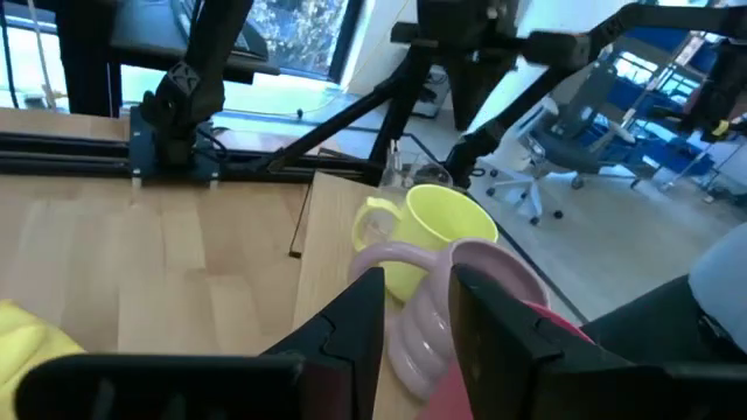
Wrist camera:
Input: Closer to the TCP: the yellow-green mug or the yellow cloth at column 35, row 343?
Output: The yellow-green mug.
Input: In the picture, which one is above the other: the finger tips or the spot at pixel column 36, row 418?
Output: The finger tips.
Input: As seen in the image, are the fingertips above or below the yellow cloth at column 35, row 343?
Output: Above.
